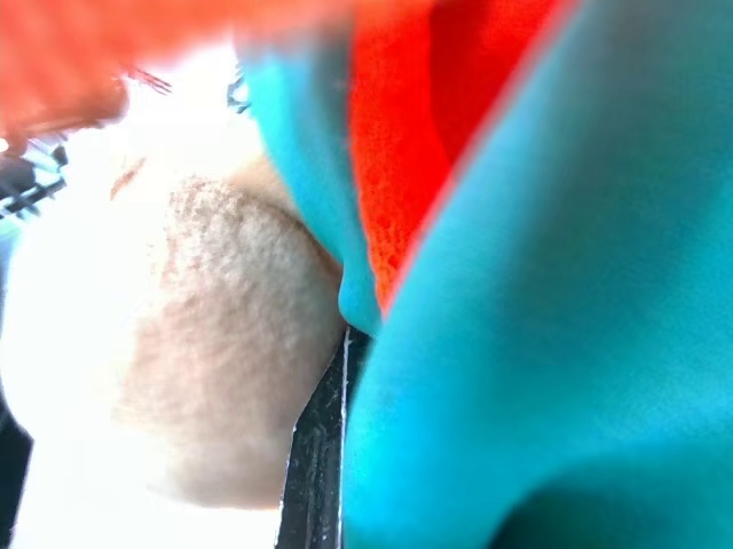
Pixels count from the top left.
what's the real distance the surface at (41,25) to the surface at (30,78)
~0.4 inches
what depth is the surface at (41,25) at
~3.1 inches
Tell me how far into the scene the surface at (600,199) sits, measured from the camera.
~2.9 inches
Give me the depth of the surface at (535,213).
~3.0 inches
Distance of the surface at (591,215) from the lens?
~2.9 inches
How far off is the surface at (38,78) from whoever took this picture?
~3.3 inches
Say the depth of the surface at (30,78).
~3.3 inches
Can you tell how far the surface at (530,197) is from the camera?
~3.0 inches
